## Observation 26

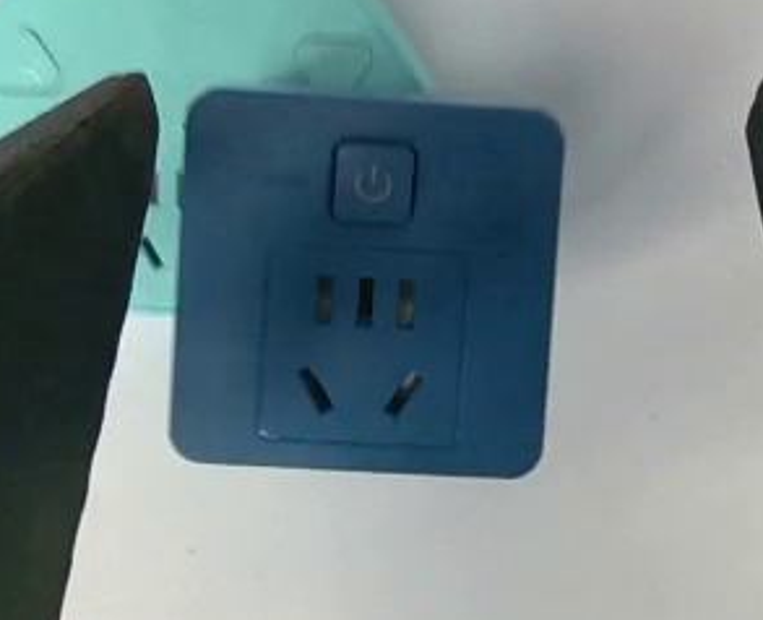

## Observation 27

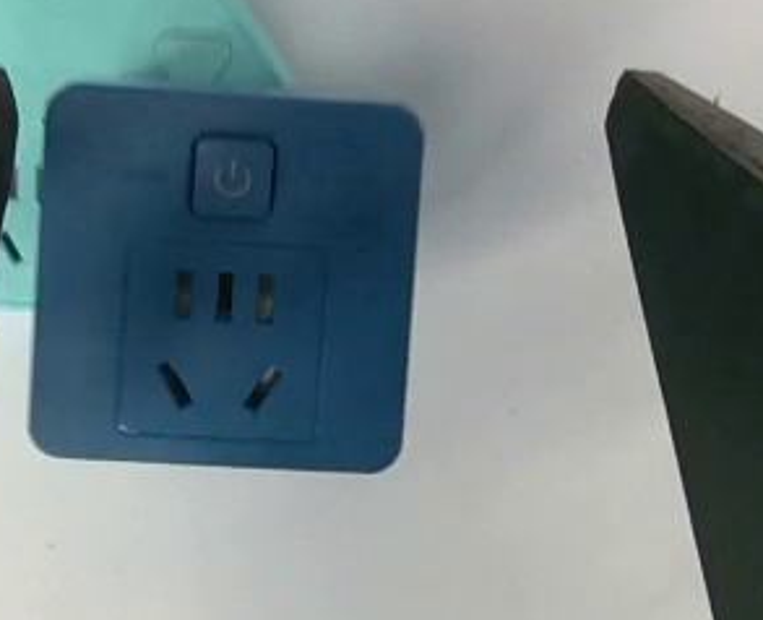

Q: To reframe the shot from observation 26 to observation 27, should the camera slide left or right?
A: right
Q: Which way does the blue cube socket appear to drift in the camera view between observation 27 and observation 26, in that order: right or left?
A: right
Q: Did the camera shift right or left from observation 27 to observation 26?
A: left
